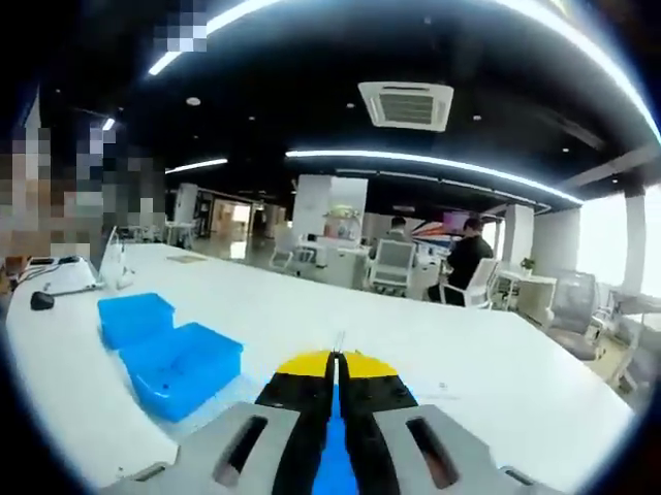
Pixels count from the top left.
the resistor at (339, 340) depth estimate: 0.5m
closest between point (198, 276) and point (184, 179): point (198, 276)
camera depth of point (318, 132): 2.9m
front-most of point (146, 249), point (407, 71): point (146, 249)
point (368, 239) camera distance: 4.2m
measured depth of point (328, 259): 3.2m
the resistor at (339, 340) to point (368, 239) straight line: 3.9m
